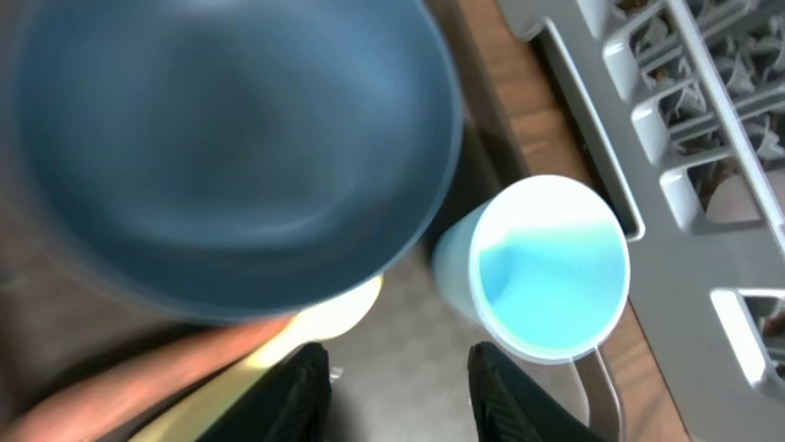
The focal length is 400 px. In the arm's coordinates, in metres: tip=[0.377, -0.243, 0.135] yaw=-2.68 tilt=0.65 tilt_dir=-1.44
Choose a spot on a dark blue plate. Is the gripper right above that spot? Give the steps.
Dark blue plate: pixel (221, 146)
Spot straight below the gripper: (338, 316)
Gap right in the picture ≈ -0.066 m
Gap up in the picture ≈ 0.092 m
Picture right, in the arm's axes = (cos(yaw), sin(yaw)) = (cos(-2.68), sin(-2.68)) = (-0.895, -0.445)
Picture up, in the arm's axes = (-sin(yaw), cos(yaw)) = (0.445, -0.895)
Move = gap right × picture right + gap up × picture up = -0.066 × (-0.895, -0.445) + 0.092 × (0.445, -0.895) = (0.100, -0.053) m
New position = tip + move = (0.377, -0.243) + (0.100, -0.053) = (0.477, -0.296) m
Length of the move = √(0.100² + (-0.053)²) = 0.113 m
Lined up (within 0.02 m)? 0.113 ≥ 0.02, so no
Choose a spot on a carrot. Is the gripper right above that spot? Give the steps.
Carrot: pixel (146, 376)
Spot straight below the gripper: (338, 316)
Gap right in the picture ≈ -0.087 m
Gap up in the picture ≈ -0.025 m
Picture right, in the arm's axes = (cos(yaw), sin(yaw)) = (cos(-2.68), sin(-2.68)) = (-0.895, -0.445)
Picture up, in the arm's axes = (-sin(yaw), cos(yaw)) = (0.445, -0.895)
Move = gap right × picture right + gap up × picture up = -0.087 × (-0.895, -0.445) + (-0.025) × (0.445, -0.895) = (0.067, 0.061) m
New position = tip + move = (0.377, -0.243) + (0.067, 0.061) = (0.444, -0.182) m
Length of the move = √(0.067² + 0.061²) = 0.091 m
Lined up (within 0.02 m)? 0.091 ≥ 0.02, so no
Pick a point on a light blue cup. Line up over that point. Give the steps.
Light blue cup: pixel (539, 276)
Spot straight below the gripper: (338, 316)
Gap right in the picture ≈ 0.098 m
Gap up in the picture ≈ 0.023 m
Picture right, in the arm's axes = (cos(yaw), sin(yaw)) = (cos(-2.68), sin(-2.68)) = (-0.895, -0.445)
Picture up, in the arm's axes = (-sin(yaw), cos(yaw)) = (0.445, -0.895)
Move = gap right × picture right + gap up × picture up = 0.098 × (-0.895, -0.445) + 0.023 × (0.445, -0.895) = (-0.077, -0.064) m
New position = tip + move = (0.377, -0.243) + (-0.077, -0.064) = (0.300, -0.307) m
Length of the move = √((-0.077)² + (-0.064)²) = 0.100 m
Lined up to begin with (within 0.02 m)? 0.100 ≥ 0.02, so no
